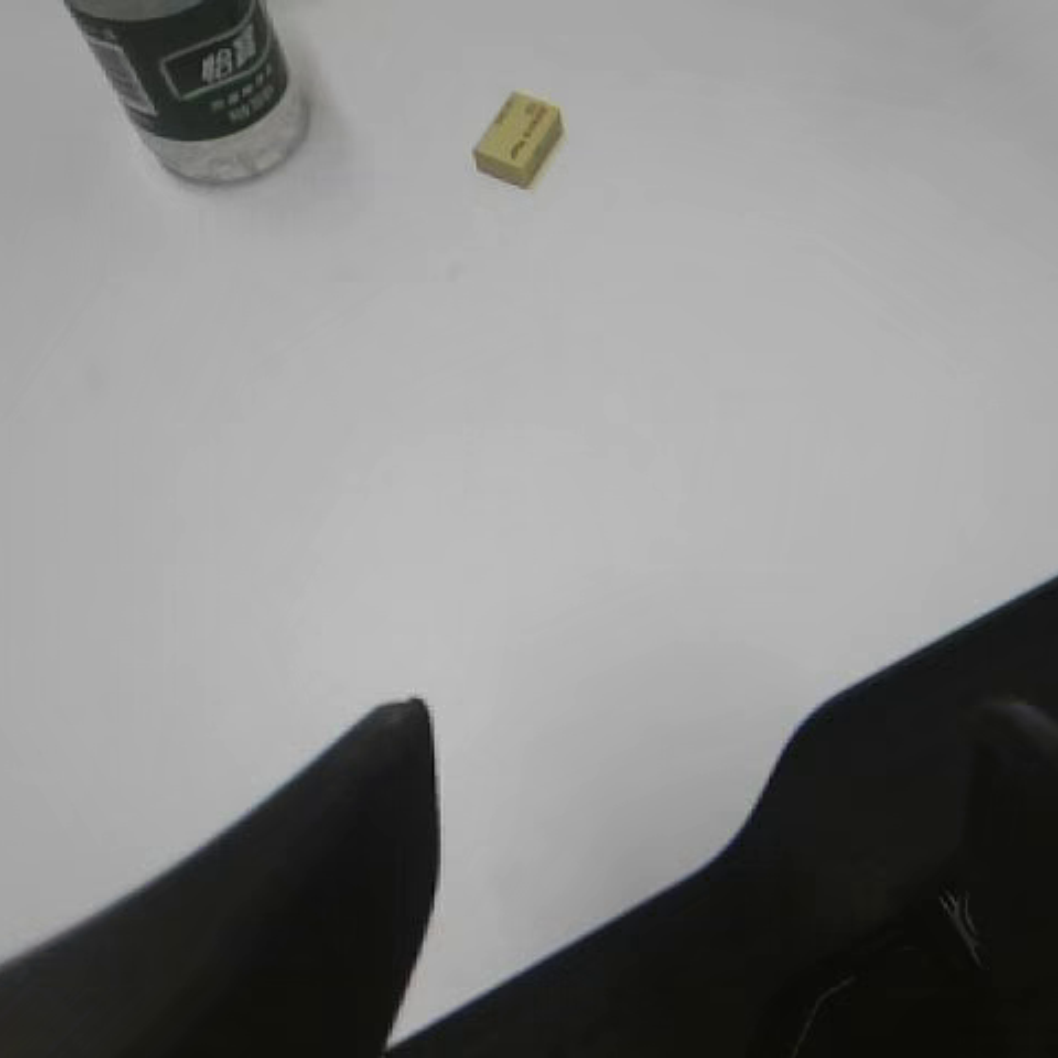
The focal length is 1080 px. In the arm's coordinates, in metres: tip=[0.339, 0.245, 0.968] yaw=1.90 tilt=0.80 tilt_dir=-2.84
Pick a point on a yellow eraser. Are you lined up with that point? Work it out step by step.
Yellow eraser: pixel (525, 131)
Where the gripper would land if lowered straight down: (661, 917)
Offset right in the image ~ -0.055 m
Offset up in the image ~ 0.270 m
Image right, in the arm's axes = (cos(yaw), sin(yaw)) = (cos(1.90), sin(1.90)) = (-0.323, 0.946)
Image up, in the arm's axes = (-sin(yaw), cos(yaw)) = (-0.946, -0.323)
Move = offset right * image right + offset up * image up = -0.055 * (-0.323, 0.946) + 0.270 * (-0.946, -0.323) = (-0.238, -0.139) m
Target = tip + move = (0.339, 0.245) + (-0.238, -0.139) = (0.101, 0.106) m
Distance to move = sqrt((-0.238)**2 + (-0.139)**2) = 0.276 m
Lined up (within 0.02 m)? 0.276 >= 0.02, so no
